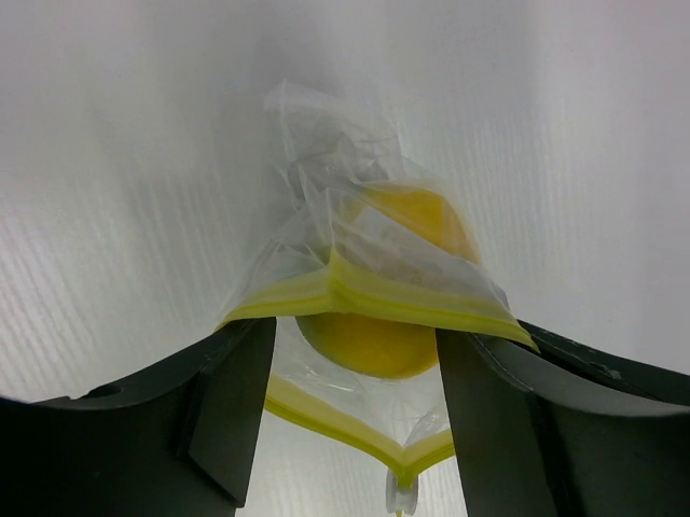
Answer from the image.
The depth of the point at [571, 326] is 9.4 inches.
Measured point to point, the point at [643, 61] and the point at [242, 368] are 9.4 inches apart.
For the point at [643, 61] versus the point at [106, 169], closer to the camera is the point at [106, 169].
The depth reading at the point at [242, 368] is 4.3 inches.
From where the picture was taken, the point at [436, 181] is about 7.5 inches away.
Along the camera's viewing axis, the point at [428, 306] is 4.4 inches out.
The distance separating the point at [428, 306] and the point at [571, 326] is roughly 6.6 inches.
